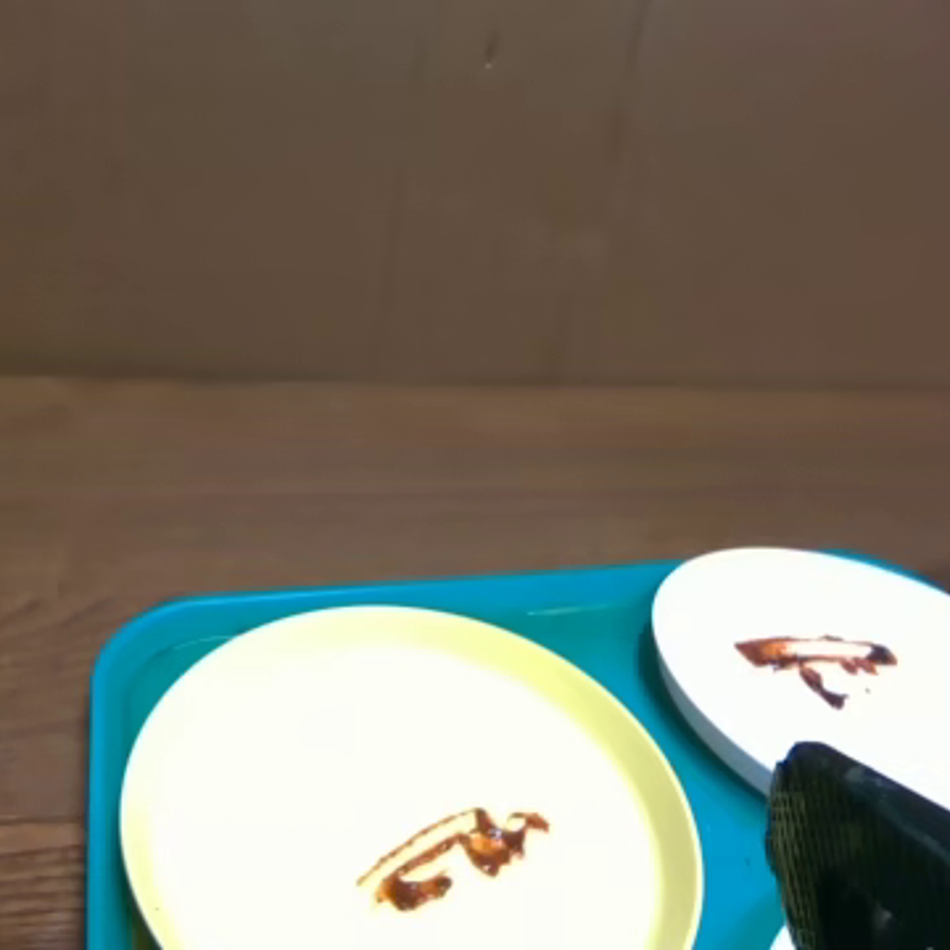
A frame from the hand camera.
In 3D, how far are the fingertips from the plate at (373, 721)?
23.9 centimetres in a straight line.
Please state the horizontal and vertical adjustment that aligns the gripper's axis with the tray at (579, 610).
The in-plane displacement from the gripper axis to the tray at (579, 610) amounts to 10.5 centimetres right and 16.3 centimetres down.
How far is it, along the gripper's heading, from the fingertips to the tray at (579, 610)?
Looks like 26.6 centimetres.
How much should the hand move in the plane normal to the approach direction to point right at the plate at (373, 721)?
It's 0.6 centimetres right and 15.5 centimetres down in the gripper's frame.
